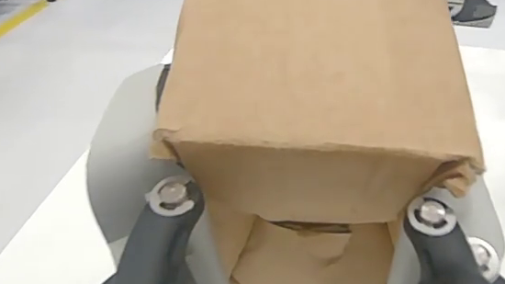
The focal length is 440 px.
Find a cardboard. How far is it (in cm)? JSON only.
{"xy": [315, 98], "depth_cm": 9.0}
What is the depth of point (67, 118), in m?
1.508
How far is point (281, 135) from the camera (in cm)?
8.6
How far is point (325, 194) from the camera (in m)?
0.100
